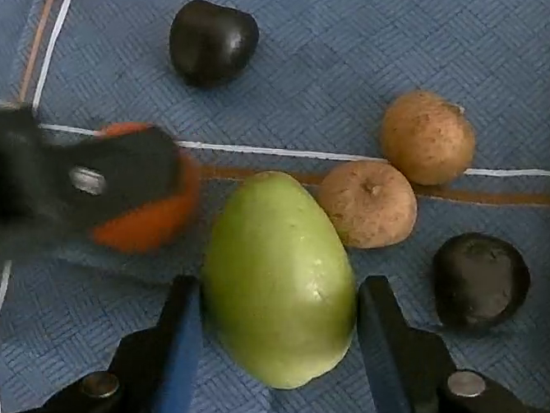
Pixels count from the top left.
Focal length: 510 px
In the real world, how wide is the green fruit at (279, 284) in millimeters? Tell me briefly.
About 35 millimeters.
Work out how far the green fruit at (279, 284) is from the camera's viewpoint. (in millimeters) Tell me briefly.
The camera is 106 millimeters from the green fruit at (279, 284).
